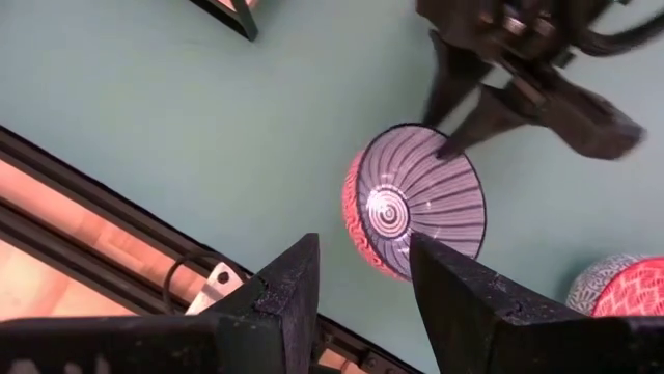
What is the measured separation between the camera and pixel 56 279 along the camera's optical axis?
0.247m

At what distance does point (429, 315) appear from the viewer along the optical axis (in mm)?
90

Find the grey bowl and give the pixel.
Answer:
(420,203)

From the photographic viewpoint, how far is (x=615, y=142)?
170mm

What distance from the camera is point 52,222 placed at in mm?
250

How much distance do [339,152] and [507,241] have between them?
0.594ft

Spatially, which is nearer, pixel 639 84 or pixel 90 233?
pixel 90 233

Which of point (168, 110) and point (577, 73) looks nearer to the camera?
point (168, 110)

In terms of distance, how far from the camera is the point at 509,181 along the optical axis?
1.035 ft

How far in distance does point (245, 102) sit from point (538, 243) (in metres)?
0.302

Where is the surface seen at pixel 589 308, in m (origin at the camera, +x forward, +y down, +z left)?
(0.288, 0.102, -0.220)

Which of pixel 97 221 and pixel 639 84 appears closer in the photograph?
pixel 97 221

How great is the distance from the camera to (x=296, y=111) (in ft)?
0.944

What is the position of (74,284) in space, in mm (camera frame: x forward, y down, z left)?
(248, 70, 195)

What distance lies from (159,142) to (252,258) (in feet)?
0.399

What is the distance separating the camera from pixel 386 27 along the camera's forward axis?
0.296 meters

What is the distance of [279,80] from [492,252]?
0.250 meters

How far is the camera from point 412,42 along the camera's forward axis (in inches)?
11.75
